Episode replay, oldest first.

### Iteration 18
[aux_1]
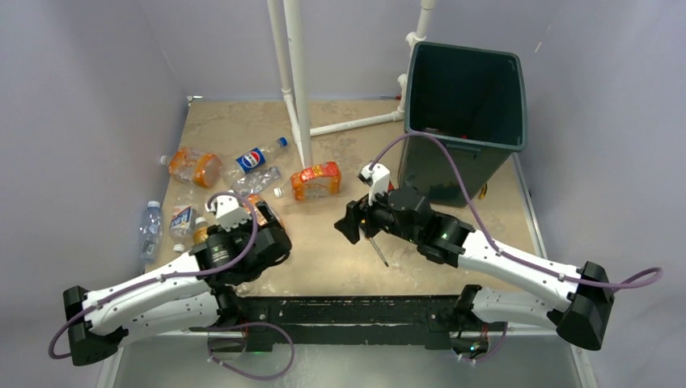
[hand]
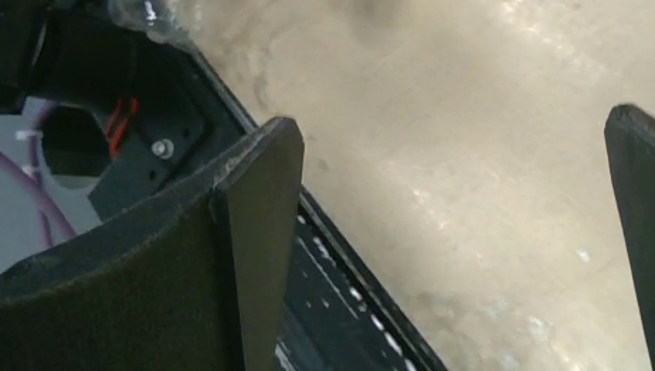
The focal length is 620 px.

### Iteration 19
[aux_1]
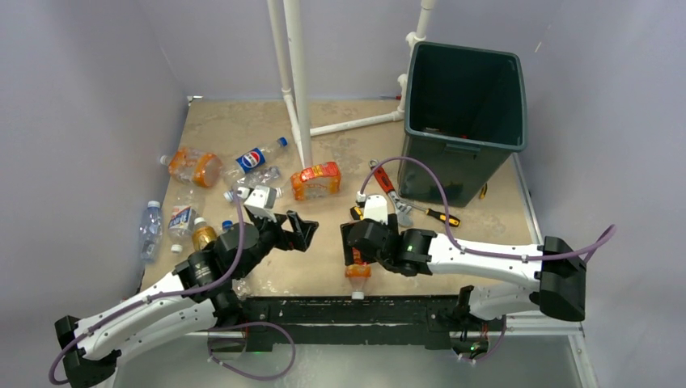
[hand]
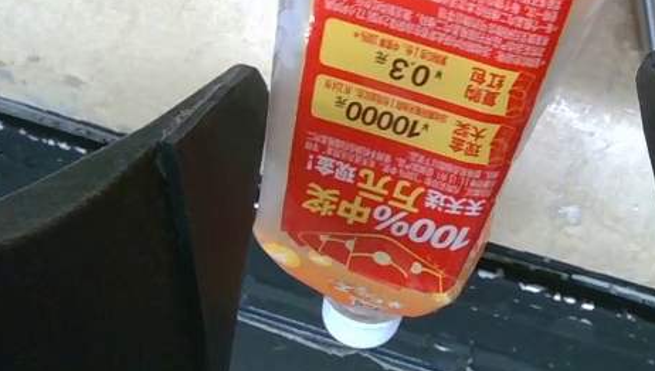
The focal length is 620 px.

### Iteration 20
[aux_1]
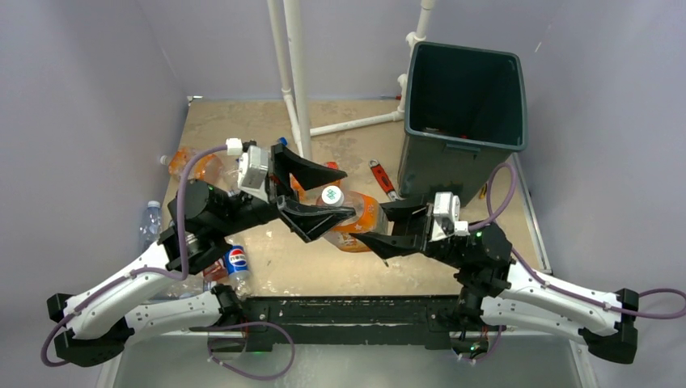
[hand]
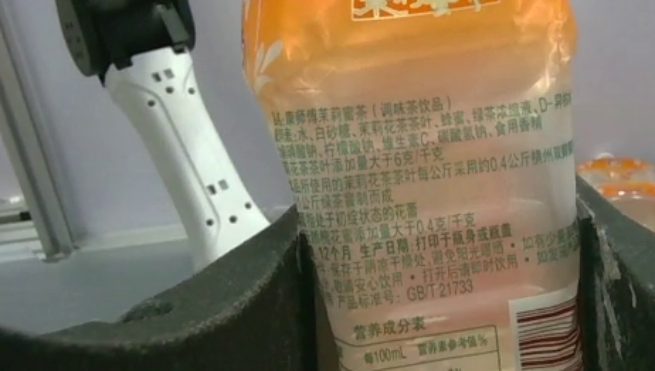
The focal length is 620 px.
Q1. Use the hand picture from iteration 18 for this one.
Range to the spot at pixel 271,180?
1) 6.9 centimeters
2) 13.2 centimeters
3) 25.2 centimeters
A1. 2) 13.2 centimeters

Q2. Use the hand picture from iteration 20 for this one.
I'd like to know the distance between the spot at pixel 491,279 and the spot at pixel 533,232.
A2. 1.1 centimeters.

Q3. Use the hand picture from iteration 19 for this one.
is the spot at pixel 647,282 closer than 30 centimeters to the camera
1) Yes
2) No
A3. 1) Yes

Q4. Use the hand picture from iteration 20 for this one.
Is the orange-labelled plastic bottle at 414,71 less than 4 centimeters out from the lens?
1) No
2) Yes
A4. 1) No

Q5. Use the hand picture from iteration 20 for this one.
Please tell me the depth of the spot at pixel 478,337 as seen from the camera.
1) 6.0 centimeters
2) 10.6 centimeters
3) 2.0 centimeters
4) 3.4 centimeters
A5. 2) 10.6 centimeters

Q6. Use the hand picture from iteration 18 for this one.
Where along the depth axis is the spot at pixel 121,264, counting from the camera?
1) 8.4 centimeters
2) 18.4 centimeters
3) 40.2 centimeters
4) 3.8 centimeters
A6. 1) 8.4 centimeters

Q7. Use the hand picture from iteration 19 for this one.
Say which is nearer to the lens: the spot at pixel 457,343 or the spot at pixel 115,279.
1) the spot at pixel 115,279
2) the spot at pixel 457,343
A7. 1) the spot at pixel 115,279

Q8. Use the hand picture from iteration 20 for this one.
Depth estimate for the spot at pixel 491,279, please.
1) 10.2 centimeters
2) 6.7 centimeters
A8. 1) 10.2 centimeters

